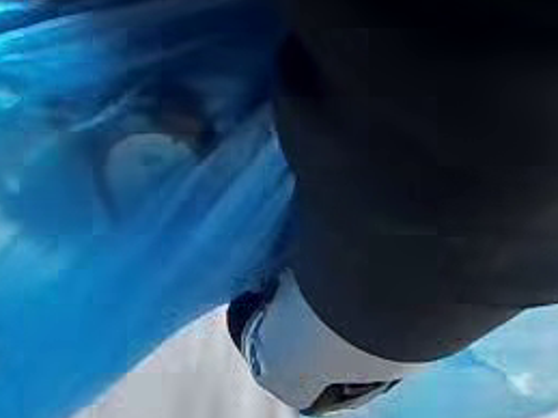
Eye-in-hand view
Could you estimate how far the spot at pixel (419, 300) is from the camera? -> Approx. 9.0 centimeters.
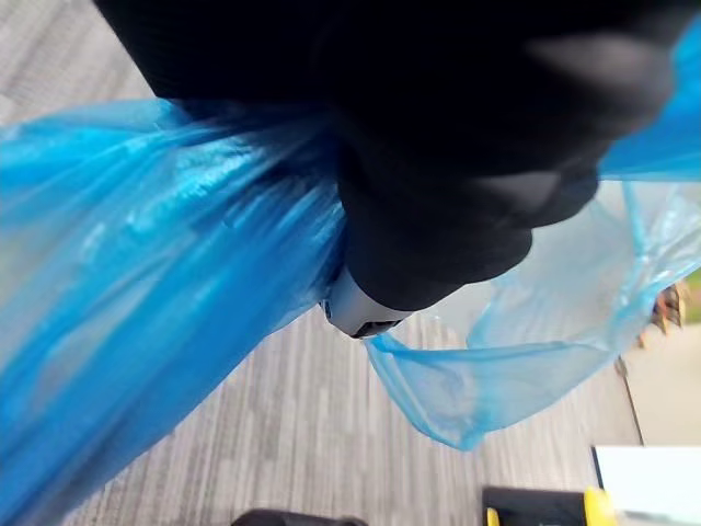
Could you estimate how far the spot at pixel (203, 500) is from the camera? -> Approx. 64.6 centimeters.
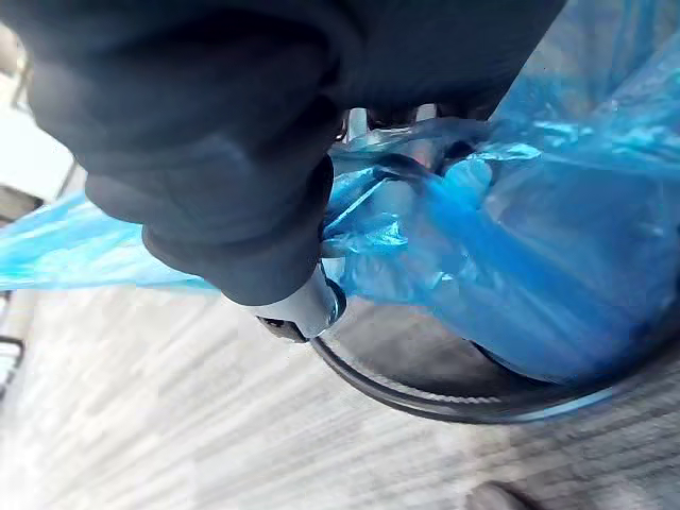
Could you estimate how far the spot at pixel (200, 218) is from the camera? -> Approx. 6.4 centimeters.
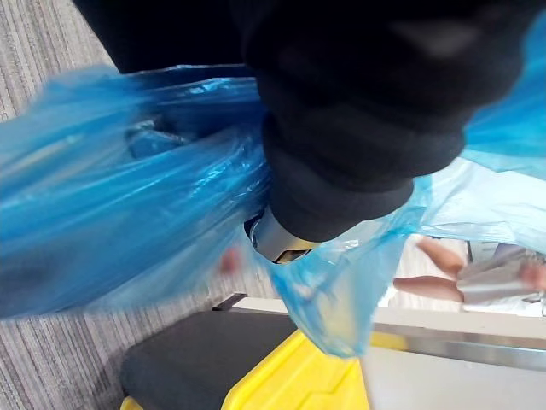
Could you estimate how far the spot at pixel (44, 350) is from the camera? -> Approx. 49.0 centimeters.
